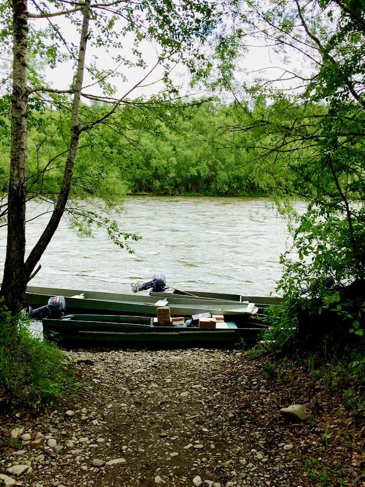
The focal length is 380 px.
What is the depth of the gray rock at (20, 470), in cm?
306.8
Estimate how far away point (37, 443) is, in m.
3.404
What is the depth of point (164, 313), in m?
7.750
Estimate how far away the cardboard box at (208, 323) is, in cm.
756.6
